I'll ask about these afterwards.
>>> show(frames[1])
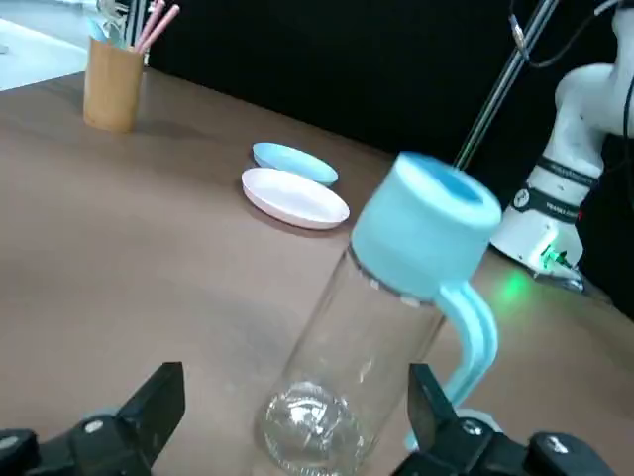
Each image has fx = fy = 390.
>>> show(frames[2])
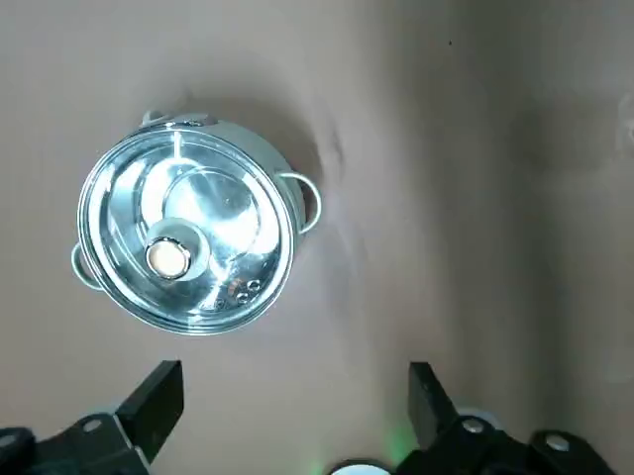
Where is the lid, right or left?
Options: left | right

left

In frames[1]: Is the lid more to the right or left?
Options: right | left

right

